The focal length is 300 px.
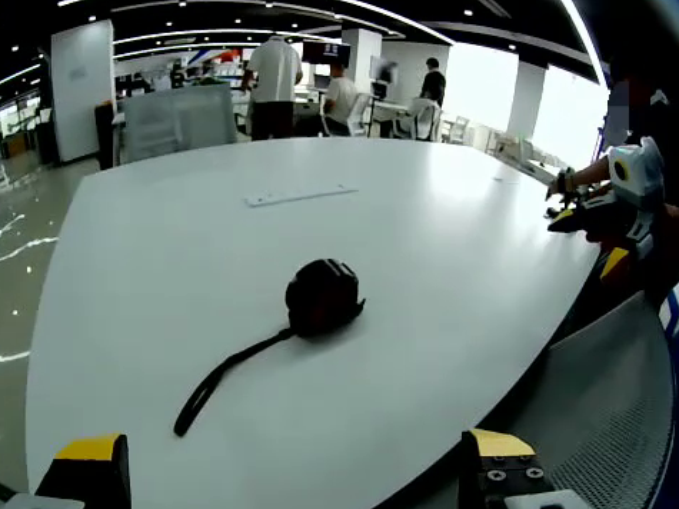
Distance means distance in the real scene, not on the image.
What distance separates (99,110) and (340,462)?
16.953 ft

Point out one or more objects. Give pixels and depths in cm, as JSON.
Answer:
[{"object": "tape measure", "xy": [322, 296], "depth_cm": 33.6}]

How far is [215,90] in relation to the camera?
3.458ft

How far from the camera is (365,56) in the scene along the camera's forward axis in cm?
506.1

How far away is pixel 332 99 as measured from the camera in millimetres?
3106

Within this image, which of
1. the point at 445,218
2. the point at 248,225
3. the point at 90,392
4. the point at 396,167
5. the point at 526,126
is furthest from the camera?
the point at 526,126

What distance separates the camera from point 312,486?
8.05 inches

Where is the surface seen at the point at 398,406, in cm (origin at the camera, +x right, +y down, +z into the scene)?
(6.5, 15.7, 28.6)

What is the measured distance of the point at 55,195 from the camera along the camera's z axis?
2.396 metres

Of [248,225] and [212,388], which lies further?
[248,225]

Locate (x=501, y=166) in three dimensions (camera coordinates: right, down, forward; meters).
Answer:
(0.932, -0.521, 1.522)

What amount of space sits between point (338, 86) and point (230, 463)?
3.517 m

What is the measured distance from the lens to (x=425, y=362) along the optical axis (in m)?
0.340

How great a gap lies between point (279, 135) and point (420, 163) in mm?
1914

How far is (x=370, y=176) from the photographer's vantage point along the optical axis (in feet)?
2.851

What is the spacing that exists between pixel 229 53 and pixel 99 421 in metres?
6.954

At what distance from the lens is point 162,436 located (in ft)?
0.691

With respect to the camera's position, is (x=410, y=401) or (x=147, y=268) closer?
(x=410, y=401)
